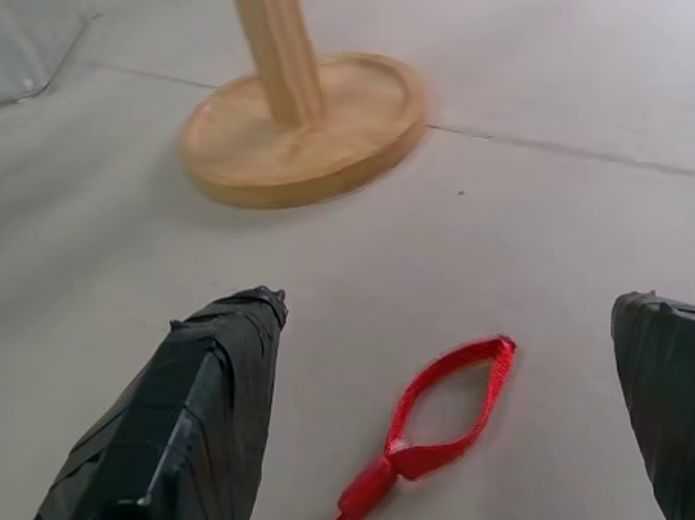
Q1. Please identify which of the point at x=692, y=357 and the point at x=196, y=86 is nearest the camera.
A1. That would be the point at x=692, y=357.

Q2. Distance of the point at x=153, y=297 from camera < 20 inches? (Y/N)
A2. Y

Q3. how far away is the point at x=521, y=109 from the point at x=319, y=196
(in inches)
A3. About 4.0 inches.

